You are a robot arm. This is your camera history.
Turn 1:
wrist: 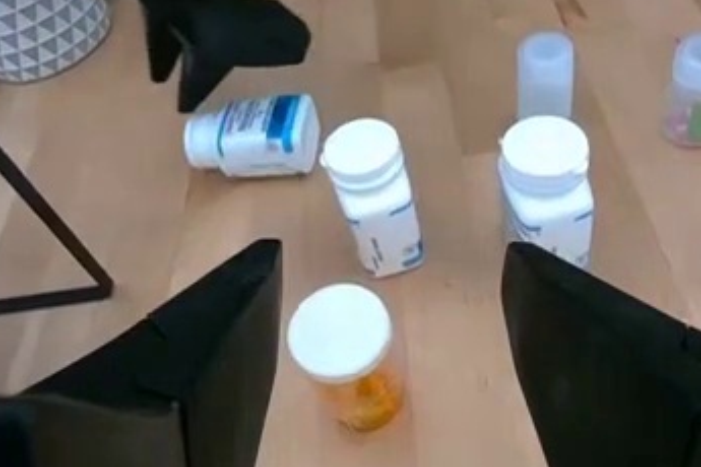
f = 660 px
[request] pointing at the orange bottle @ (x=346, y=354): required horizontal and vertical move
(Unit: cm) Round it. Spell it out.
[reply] Left by one centimetre, down by twelve centimetres.
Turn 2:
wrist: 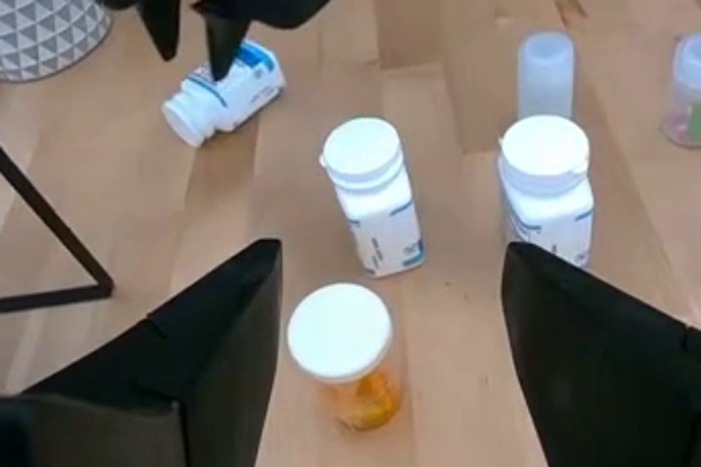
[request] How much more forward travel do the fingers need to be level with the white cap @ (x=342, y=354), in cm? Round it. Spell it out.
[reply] Fourteen centimetres.
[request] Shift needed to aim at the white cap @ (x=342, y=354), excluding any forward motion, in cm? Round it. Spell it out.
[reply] Left by one centimetre, down by twelve centimetres.
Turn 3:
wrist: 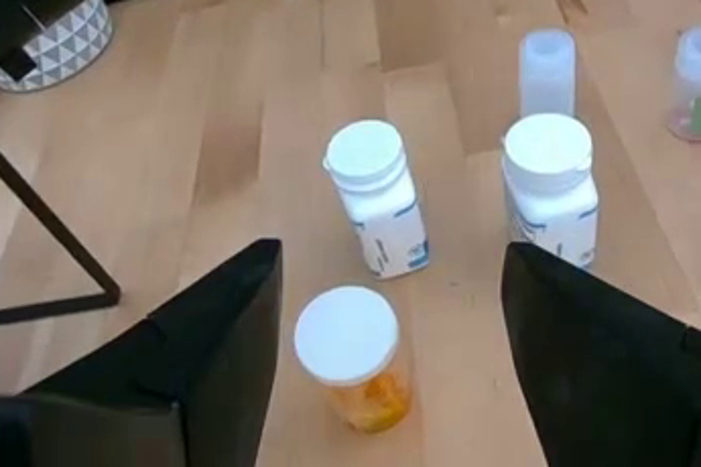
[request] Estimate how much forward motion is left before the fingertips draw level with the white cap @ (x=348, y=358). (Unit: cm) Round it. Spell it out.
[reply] Fourteen centimetres.
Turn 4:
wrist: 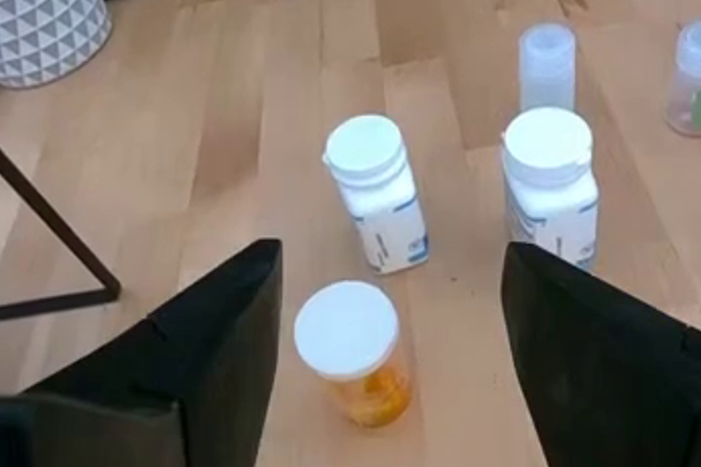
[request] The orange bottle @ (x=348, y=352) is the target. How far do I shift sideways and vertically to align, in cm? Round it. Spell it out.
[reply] Left by one centimetre, down by twelve centimetres.
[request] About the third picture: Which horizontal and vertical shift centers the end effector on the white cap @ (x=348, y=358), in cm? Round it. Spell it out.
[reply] Left by one centimetre, down by twelve centimetres.
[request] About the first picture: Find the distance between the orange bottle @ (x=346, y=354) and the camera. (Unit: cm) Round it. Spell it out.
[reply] Twenty-eight centimetres.
